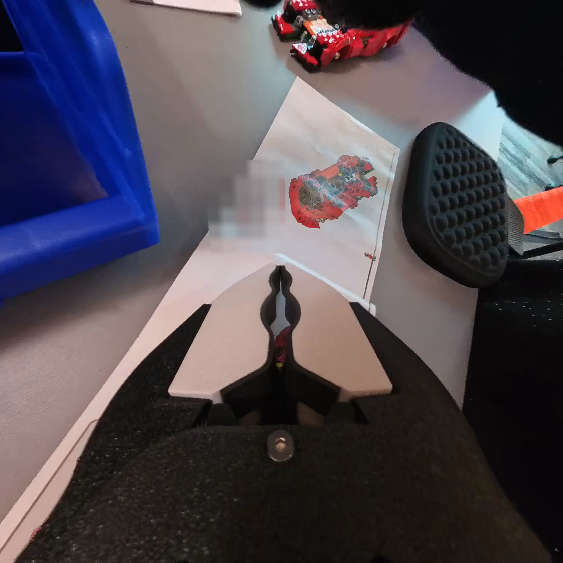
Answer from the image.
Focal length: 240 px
Question: Quick one: depth of pixel x=192, y=116? Report lengths in inches. Round it. Just the number.
Answer: 7

Question: How far are pixel x=178, y=4 and pixel x=464, y=17 from each other? Report lengths in inches. Round it. Just the number.
Answer: 9

Question: Please determine how far apart pixel x=474, y=342 and pixel x=192, y=116 are. Report lengths in inches. Round it. Just the number.
Answer: 12

Question: checking depth order, pixel x=464, y=17 or pixel x=474, y=342 nearer the camera?
Answer: pixel x=464, y=17

Question: Please report the distance between the lens and pixel x=492, y=12. Report lengths in inches. Round it. Just the number.
Answer: 3

Question: What is the distance between the camera and pixel x=117, y=339? Report lengths in inches. Round it. Just the number.
Answer: 5

Question: Depth-wise, which is further back, pixel x=309, y=348 or pixel x=178, y=4?
Answer: pixel x=178, y=4

